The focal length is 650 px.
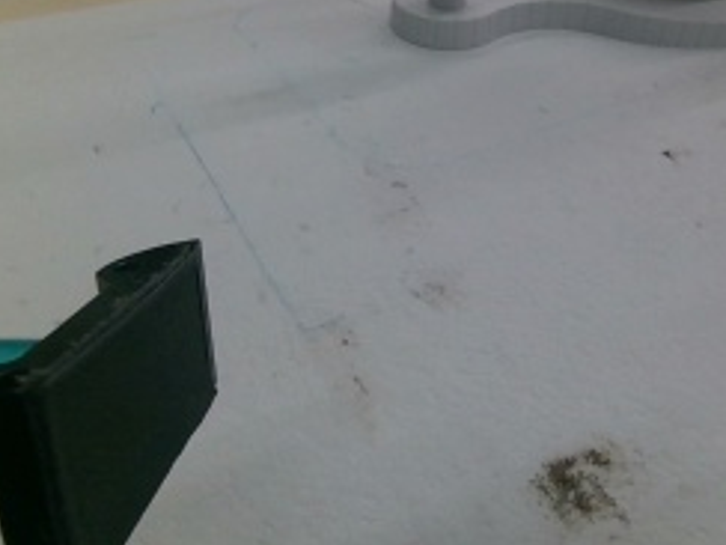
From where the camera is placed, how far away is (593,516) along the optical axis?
0.509 feet

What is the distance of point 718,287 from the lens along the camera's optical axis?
0.207m

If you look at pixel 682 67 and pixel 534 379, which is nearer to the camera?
pixel 534 379

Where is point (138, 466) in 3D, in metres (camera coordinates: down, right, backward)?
(0.022, -0.026, -0.079)

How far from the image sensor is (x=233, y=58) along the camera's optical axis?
0.321m

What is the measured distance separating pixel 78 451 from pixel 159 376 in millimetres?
17

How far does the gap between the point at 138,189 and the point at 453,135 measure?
0.127 meters

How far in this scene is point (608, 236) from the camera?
0.225 m

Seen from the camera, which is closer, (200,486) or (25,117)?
(200,486)

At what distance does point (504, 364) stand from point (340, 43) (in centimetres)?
21.2

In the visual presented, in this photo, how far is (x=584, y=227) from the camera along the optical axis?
0.750 ft

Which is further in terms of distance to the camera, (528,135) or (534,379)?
(528,135)

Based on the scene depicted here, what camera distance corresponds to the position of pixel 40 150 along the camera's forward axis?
0.880 ft

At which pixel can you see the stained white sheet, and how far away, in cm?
(471, 224), 23.2 cm

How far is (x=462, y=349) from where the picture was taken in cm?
19.3

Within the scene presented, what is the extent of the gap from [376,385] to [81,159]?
0.518ft

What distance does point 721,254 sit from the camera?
8.55 inches

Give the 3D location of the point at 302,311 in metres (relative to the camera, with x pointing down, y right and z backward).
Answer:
(0.012, -0.018, -0.205)
